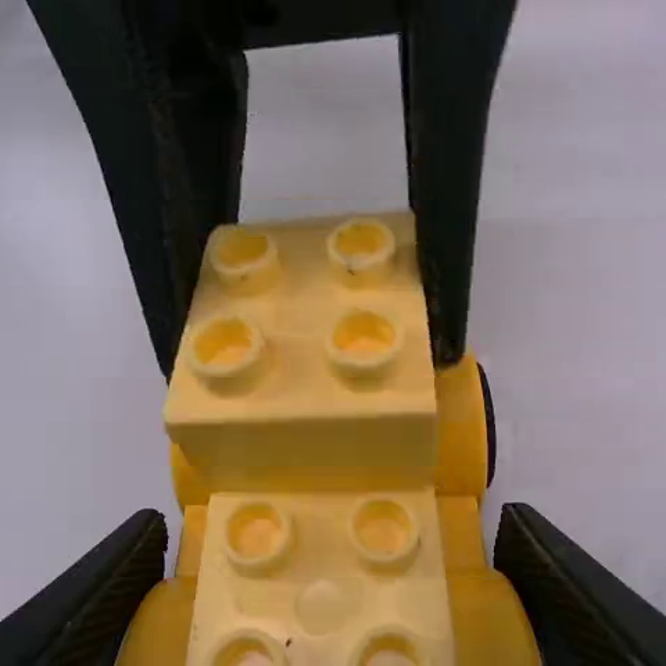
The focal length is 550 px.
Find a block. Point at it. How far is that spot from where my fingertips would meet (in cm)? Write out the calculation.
Where the fingertips would meet: pixel (340, 539), depth ≈ 9.5 cm
Block: pixel (317, 579), depth ≈ 6.8 cm
Forward = object depth - fingertip depth = 6.8 - 9.5 = -2.7 cm
Right of the fingertips ≈ -0.3 cm
Down from the fingertips ≈ -0.5 cm
Total distance = √(forward² + right² + down²) = √((-2.7)² + (-0.3)² + (-0.5)²) = 2.8 cm
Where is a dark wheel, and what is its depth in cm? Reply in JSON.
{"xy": [487, 396], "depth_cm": 10.6}
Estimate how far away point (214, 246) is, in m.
0.08
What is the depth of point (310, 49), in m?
0.28
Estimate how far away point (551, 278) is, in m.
0.16
